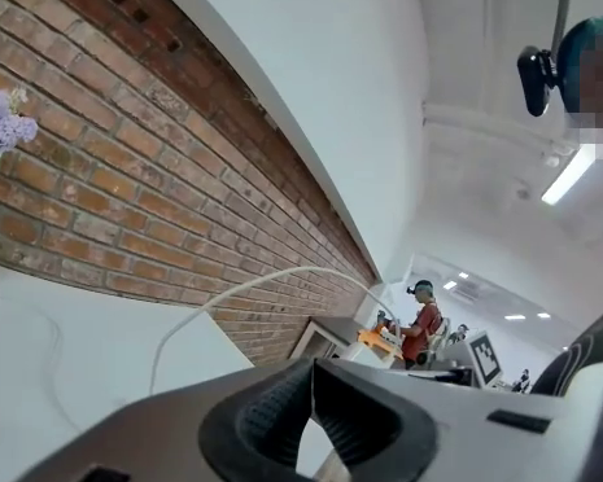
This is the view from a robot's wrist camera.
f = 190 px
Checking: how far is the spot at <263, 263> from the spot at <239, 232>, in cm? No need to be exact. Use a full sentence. The distance separating the spot at <263, 263> and the spot at <239, 232> is roughly 21 cm.
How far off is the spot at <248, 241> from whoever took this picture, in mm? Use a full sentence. The spot at <248, 241> sits 758 mm from the camera.
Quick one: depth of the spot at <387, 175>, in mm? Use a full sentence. The depth of the spot at <387, 175> is 1286 mm.
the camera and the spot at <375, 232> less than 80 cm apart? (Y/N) N
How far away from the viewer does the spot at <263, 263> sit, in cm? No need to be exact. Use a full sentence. The spot at <263, 263> has a depth from the camera of 87 cm.
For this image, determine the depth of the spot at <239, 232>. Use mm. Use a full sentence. From the viewpoint of this photo, the spot at <239, 232> is 712 mm away.
